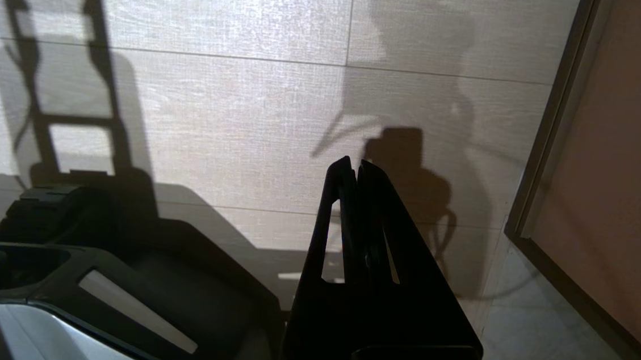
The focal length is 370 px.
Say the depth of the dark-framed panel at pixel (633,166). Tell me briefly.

The dark-framed panel at pixel (633,166) sits about 0.320 meters away.

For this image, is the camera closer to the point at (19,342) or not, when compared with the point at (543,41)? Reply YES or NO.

YES

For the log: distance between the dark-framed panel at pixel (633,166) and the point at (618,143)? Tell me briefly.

Best guess: 0.029 meters.

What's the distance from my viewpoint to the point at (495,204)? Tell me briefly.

Its depth is about 0.486 meters.

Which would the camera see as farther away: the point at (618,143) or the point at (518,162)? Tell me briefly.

Farther: the point at (518,162)

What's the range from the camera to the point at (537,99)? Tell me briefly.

It's 0.434 meters away.

